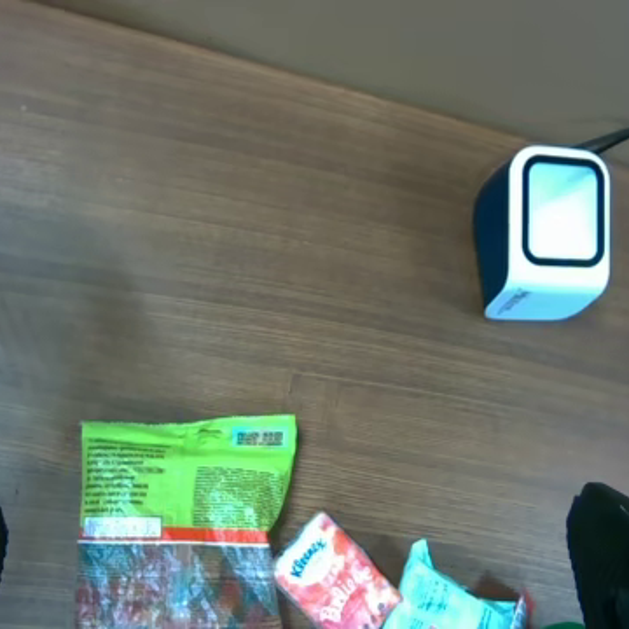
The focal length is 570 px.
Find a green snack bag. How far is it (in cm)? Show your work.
Pixel: (186, 481)
Edge pixels: (81, 522), (273, 522)
Apparent span = 273 - 81 = 192 px
True span: about 12.0 cm
Depth = focal length * true span / apparent span = 570 * 12.0 / 192 = 35.6 cm
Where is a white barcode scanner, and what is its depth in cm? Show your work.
Pixel: (542, 203)
Edge pixels: (477, 196), (609, 232)
Apparent span = sqrt((609 - 477)^2 + (232 - 196)^2) = 137 px
True span: about 10.5 cm
Depth = focal length * true span / apparent span = 570 * 10.5 / 137 = 43.7 cm
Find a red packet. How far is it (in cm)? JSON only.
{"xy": [332, 582], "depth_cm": 35.5}
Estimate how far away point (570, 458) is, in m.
0.450
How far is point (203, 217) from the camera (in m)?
0.461
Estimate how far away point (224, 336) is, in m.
0.430
